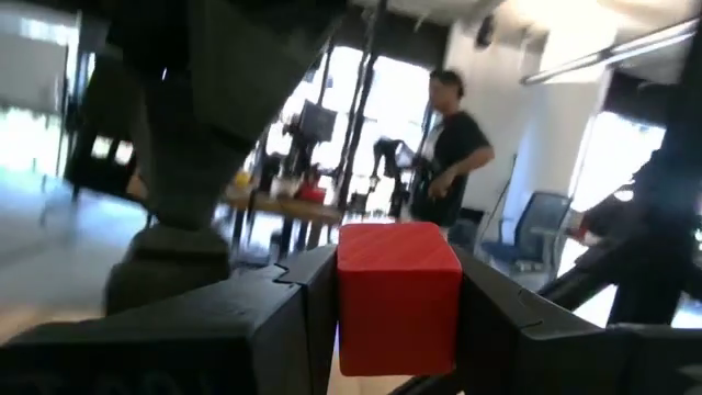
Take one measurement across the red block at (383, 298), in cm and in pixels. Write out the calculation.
Real size ≈ 2.9 cm
Edges: (339, 298), (459, 298)
Apparent size = 459 − 339 = 120 px
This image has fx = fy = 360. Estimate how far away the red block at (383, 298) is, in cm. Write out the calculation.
Distance from the camera = focal length × real size ÷ apparent size = 360 × 2.9 ÷ 120 = 8.7 cm
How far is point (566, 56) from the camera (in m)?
3.730
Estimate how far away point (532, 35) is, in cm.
377.9
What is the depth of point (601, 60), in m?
3.601
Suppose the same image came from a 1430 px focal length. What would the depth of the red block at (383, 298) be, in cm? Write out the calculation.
Distance from the camera = focal length × real size ÷ apparent size = 1430 × 2.9 ÷ 120 = 34.6 cm
